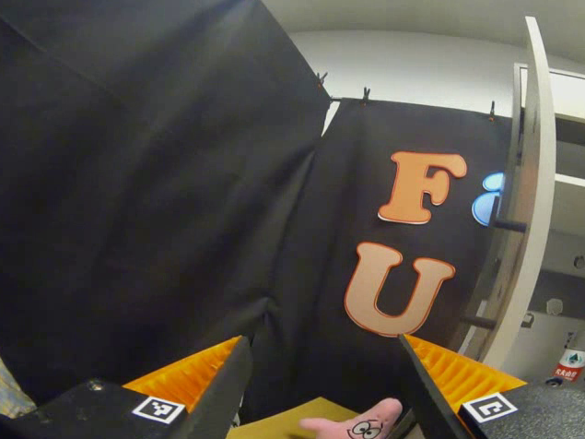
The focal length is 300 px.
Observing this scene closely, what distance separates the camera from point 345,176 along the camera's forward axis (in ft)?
3.298

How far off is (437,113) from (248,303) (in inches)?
38.30

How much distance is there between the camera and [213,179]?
2.145 feet

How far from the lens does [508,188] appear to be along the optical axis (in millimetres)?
357

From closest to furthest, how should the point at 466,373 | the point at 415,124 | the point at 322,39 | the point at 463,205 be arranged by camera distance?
the point at 466,373, the point at 463,205, the point at 415,124, the point at 322,39

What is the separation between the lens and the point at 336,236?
0.943 metres

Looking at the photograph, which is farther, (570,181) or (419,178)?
(419,178)

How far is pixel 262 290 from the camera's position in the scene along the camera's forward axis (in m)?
0.857

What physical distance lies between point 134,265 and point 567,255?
918 millimetres

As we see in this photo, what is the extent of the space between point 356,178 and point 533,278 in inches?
34.11

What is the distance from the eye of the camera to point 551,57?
0.989m

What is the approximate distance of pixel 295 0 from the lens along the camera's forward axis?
1.721m

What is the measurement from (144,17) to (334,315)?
101.0 centimetres

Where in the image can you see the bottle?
[574, 355]

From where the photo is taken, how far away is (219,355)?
5.03 inches

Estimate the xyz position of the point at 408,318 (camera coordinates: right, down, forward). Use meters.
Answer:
(0.321, 0.329, 0.753)

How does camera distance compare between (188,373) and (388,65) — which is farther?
(388,65)

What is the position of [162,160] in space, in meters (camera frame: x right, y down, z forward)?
(-0.260, -0.125, 0.533)
